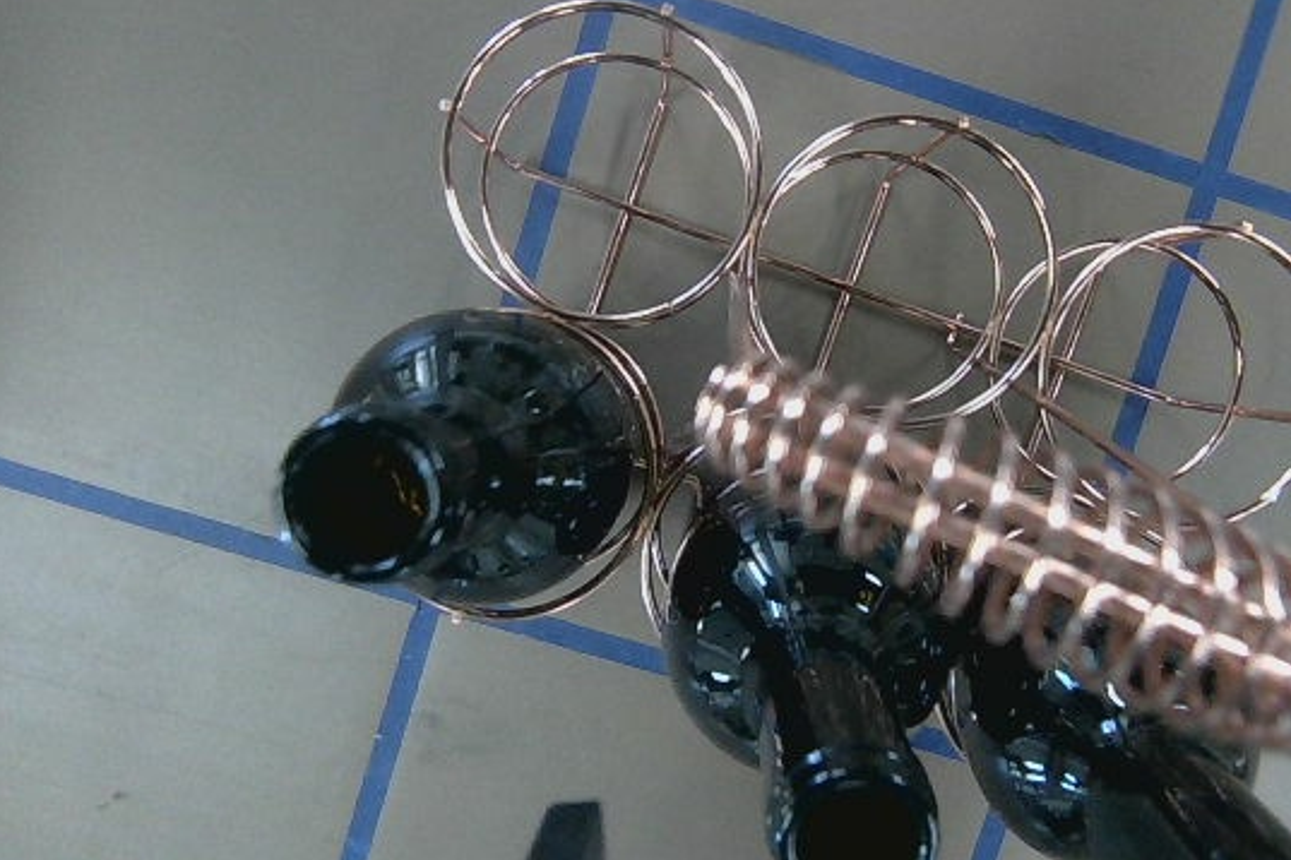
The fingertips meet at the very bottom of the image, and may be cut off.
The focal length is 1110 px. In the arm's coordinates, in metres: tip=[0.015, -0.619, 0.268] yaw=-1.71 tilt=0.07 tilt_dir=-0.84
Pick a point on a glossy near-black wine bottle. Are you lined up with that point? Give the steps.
Glossy near-black wine bottle: pixel (474, 462)
Going straight down, the gripper lands at: (834, 811)
Error right in the picture ≈ -0.057 m
Error up in the picture ≈ 0.056 m
Picture right, in the arm's axes = (cos(yaw), sin(yaw)) = (cos(-1.71), sin(-1.71)) = (-0.139, -0.990)
Picture up, in the arm's axes = (-sin(yaw), cos(yaw)) = (0.990, -0.139)
Move = error right × picture right + error up × picture up = -0.057 × (-0.139, -0.990) + 0.056 × (0.990, -0.139) = (0.063, 0.049) m
Target = tip + move = (0.015, -0.619) + (0.063, 0.049) = (0.078, -0.570) m
Length of the move = √(0.063² + 0.049²) = 0.080 m
Lined up (within 0.02 m)? 0.080 ≥ 0.02, so no
